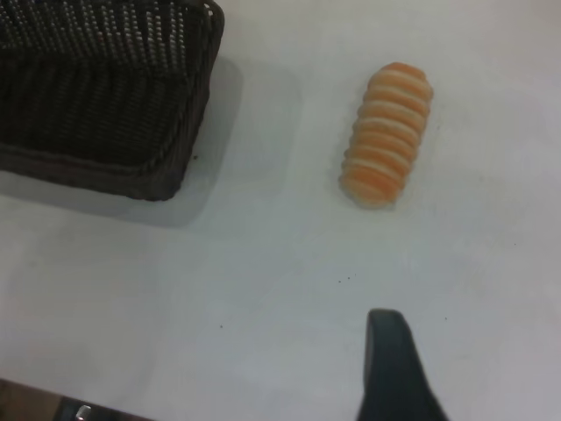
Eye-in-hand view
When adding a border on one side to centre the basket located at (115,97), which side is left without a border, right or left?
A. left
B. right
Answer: B.
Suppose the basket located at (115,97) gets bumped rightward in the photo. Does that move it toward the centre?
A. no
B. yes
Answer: B.
